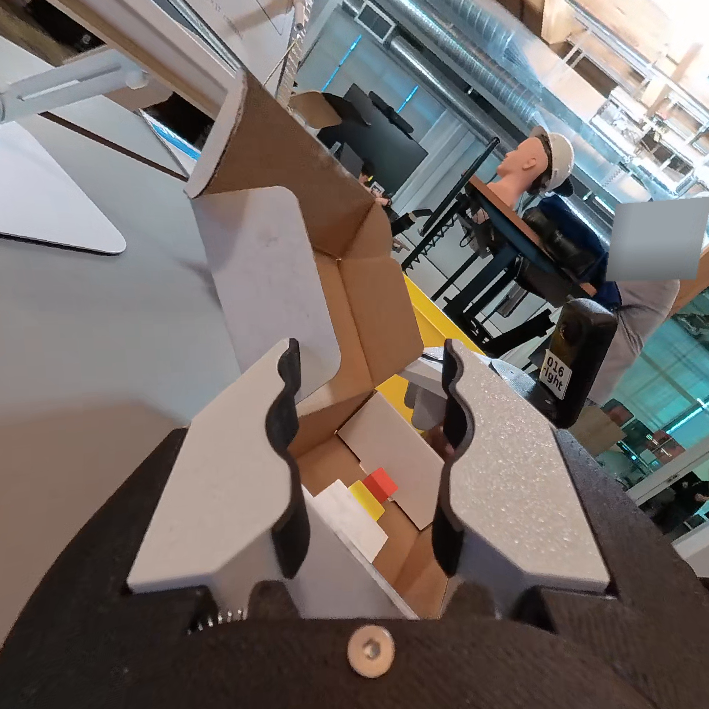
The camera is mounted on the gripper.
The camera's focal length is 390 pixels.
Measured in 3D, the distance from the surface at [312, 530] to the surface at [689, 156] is 483 cm.
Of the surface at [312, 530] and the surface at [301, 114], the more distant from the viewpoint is the surface at [301, 114].
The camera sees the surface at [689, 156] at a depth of 347 cm.
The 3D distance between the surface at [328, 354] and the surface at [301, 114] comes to 289 cm.
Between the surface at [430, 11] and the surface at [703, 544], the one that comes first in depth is the surface at [703, 544].
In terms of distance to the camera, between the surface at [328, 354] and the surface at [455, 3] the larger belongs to the surface at [455, 3].
